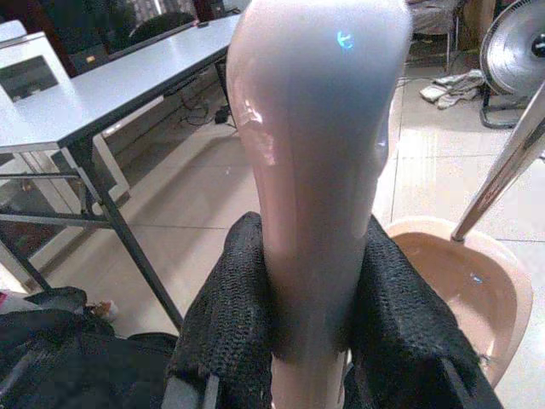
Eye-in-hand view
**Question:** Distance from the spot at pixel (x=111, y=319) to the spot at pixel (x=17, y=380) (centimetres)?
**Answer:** About 34.1cm

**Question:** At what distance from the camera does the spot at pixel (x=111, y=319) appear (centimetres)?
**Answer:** About 112.2cm

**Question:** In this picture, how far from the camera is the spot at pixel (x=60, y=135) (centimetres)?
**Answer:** About 63.3cm

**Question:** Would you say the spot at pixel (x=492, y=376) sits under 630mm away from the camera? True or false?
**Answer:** True

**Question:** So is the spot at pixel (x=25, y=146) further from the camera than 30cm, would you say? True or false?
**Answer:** True

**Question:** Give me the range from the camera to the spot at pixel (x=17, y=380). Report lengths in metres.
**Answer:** About 0.786m

